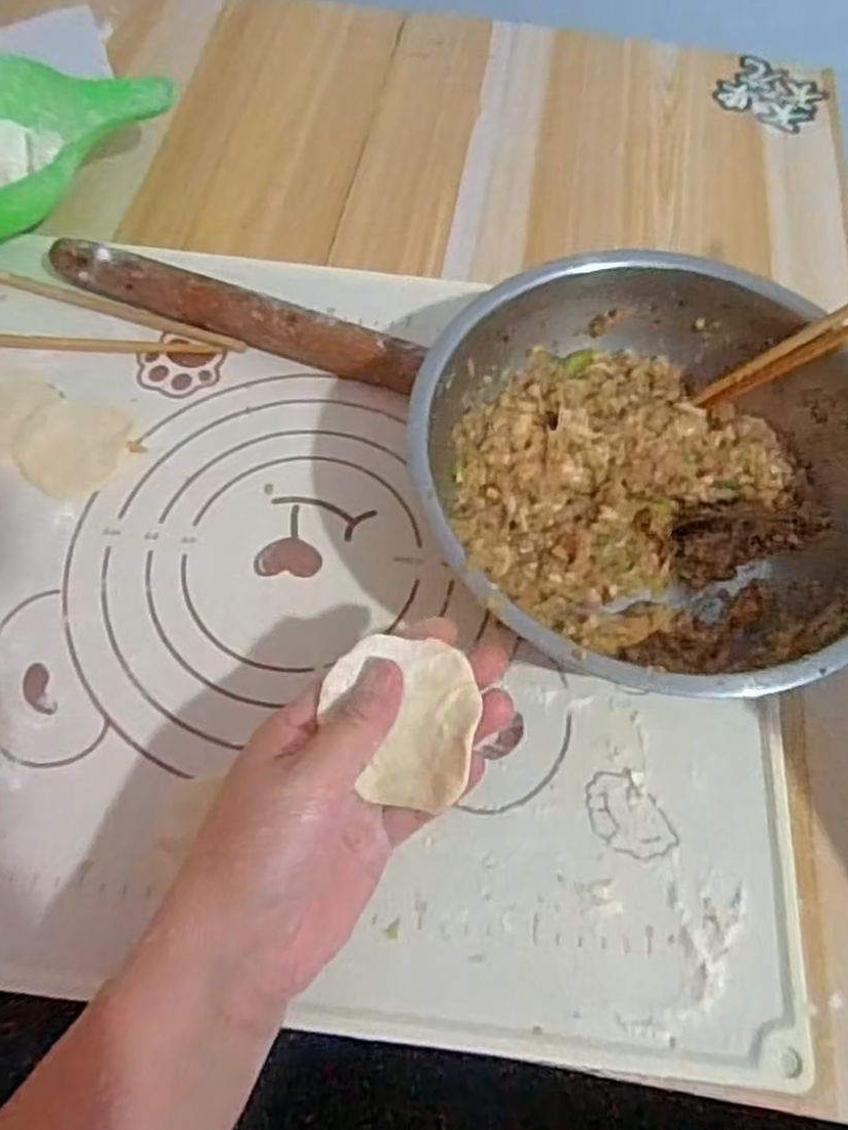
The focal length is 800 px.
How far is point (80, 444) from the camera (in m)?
0.431
